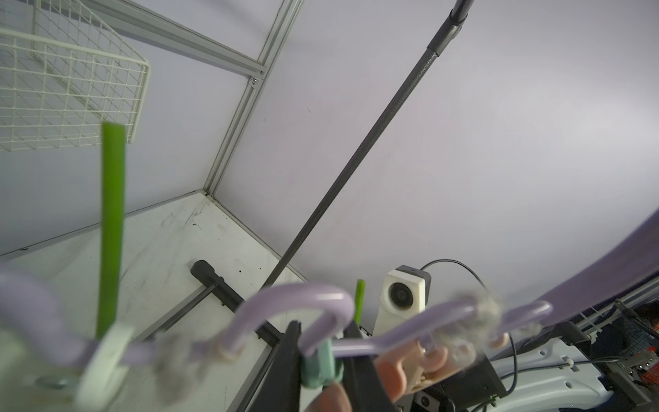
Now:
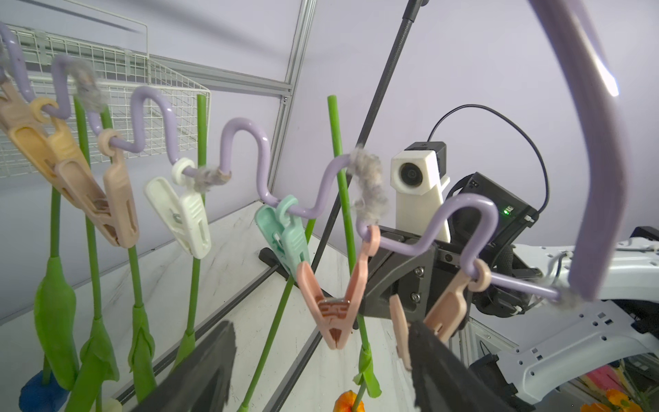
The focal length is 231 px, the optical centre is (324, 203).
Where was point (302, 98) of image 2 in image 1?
[275, 86]
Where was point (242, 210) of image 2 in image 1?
[176, 203]
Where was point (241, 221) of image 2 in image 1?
[173, 219]
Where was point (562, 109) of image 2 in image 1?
[525, 177]
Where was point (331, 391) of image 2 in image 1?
out of view
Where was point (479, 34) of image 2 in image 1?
[474, 82]
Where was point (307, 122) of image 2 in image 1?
[276, 115]
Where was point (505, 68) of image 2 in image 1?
[488, 123]
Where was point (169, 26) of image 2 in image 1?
out of view
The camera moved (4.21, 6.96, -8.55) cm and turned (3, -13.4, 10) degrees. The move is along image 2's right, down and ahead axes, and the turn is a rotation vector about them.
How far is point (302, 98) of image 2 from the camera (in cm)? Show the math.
Match in image 1: (275, 86)
Lens distortion: small, but non-square pixels can throw off triangulation
Estimated depth ~ 76.0 cm
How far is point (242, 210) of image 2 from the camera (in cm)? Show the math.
Match in image 1: (176, 203)
Lens distortion: small
Corrected for the turn = (176, 203) rotated by (-3, 13.4, -10) degrees = (246, 233)
Shift in y = 233 - 210 = 23 px
Pixels from centre = 233 - 203 = 30 px
Depth = (focal length * move down - pixels from centre * move ahead) / shift = (231 * 6.96 - 30 * (-8.55)) / 23 = (1607.76 - (-256.5)) / 23 = 1864.26 / 23 = 81.1 cm
